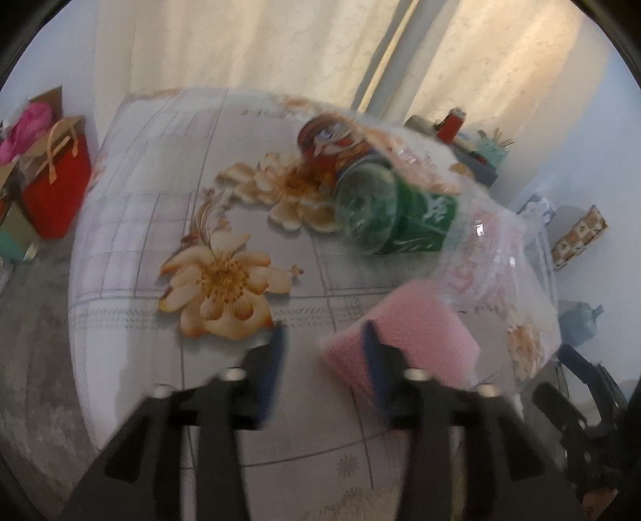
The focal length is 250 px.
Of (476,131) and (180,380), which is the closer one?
(180,380)

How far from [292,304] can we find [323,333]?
0.026 metres

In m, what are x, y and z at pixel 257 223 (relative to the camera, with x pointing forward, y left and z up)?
(0.181, 0.047, 0.035)

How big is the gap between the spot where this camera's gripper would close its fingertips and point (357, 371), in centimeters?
2.9

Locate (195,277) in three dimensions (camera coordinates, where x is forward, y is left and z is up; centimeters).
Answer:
(13.9, 7.7, -0.5)

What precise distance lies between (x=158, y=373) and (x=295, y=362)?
7.7 cm

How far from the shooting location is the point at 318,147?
8.12 inches

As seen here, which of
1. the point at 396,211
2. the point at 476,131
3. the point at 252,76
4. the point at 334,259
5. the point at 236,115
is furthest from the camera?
the point at 476,131

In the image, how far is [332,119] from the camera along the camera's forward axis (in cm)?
20.6

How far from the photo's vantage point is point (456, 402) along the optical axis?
6.6 cm

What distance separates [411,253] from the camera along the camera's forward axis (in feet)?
0.723

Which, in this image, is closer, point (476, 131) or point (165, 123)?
point (165, 123)

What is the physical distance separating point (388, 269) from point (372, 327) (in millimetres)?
96

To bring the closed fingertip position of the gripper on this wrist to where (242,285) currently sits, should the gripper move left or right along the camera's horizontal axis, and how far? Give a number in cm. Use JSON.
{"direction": "left", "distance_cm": 4.8}

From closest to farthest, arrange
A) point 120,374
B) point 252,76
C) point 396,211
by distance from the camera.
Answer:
point 120,374
point 396,211
point 252,76

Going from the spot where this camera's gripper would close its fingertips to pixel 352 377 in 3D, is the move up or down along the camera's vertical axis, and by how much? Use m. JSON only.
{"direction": "down", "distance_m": 0.022}

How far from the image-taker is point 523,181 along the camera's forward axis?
0.960 meters

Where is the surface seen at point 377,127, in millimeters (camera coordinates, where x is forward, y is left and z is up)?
(407, -110, 273)

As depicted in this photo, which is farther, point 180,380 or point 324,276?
point 324,276

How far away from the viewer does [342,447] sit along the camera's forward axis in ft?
0.360

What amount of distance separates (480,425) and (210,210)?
0.205 meters

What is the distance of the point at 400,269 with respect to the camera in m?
0.203

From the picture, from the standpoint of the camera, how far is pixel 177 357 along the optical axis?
110 millimetres

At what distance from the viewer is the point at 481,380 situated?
16.3 centimetres

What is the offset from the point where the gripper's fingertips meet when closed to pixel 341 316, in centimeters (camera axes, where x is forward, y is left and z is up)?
(2.8, -1.4, 0.4)

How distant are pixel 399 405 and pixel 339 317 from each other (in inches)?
3.55

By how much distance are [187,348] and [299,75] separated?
3.346 feet
